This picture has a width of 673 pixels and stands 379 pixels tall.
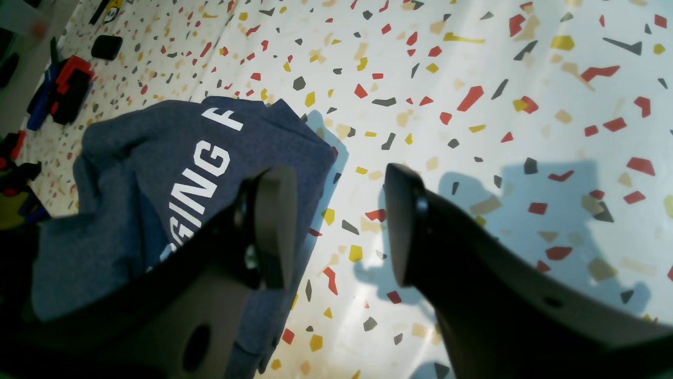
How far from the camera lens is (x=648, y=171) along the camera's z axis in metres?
0.163

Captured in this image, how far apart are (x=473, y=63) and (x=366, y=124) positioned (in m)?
0.091

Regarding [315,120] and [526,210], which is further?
[315,120]

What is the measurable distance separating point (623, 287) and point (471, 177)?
0.326 ft

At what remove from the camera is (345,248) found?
0.710 ft

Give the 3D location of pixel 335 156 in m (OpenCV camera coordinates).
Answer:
(-0.003, -0.027, 0.234)

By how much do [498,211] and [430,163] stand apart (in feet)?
0.178

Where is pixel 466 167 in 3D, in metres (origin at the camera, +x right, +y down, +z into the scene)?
(0.088, -0.015, 0.200)

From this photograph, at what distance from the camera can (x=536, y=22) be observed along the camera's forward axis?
207mm

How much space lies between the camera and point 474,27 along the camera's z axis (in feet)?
0.729

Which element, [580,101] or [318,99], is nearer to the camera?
[580,101]

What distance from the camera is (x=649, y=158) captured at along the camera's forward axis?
164 millimetres

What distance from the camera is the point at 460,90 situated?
0.214m

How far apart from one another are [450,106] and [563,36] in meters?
0.087

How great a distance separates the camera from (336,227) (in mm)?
223

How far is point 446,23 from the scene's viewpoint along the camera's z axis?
23.1cm

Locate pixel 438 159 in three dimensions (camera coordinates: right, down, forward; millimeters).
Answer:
(72, -22, 208)

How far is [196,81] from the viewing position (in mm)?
340

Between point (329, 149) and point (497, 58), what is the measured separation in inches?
5.55

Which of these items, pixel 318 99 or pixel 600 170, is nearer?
pixel 600 170

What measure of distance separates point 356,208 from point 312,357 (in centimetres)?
11.2
